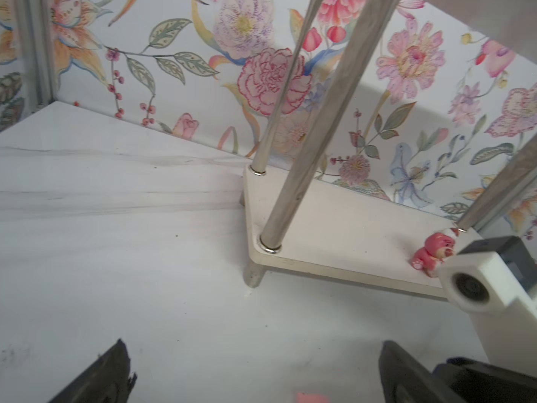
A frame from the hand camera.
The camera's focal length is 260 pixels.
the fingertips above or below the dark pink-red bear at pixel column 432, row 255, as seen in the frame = below
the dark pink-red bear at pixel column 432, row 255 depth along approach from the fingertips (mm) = 223
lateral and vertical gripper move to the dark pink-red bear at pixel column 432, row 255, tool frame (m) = 0.247 to the right, 0.119 down
